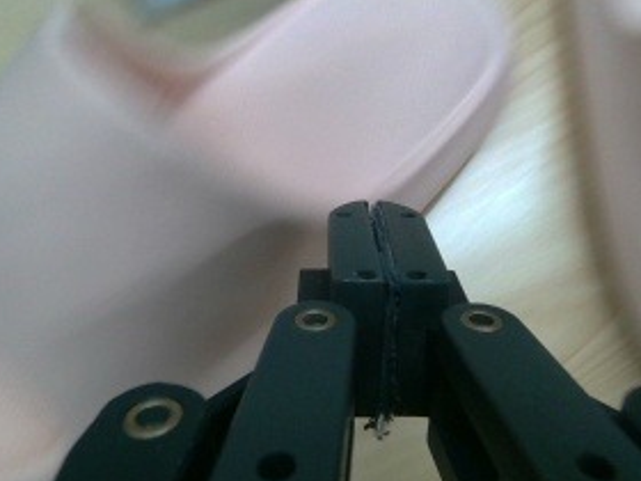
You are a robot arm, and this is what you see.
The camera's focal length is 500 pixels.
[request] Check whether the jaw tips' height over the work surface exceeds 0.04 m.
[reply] yes
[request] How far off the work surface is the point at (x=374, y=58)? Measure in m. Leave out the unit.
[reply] 0.021
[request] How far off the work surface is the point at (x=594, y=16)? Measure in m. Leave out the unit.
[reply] 0.000
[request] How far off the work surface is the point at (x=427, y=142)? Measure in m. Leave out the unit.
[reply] 0.016
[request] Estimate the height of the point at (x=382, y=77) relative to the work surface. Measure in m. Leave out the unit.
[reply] 0.020
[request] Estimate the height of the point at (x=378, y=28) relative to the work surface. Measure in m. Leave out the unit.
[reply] 0.023
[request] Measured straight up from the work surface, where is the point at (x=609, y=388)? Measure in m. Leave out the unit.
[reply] 0.000
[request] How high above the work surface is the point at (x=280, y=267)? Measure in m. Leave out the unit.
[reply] 0.020
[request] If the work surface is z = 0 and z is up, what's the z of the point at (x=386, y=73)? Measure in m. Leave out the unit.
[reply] 0.020
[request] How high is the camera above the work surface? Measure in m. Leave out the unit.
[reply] 0.175
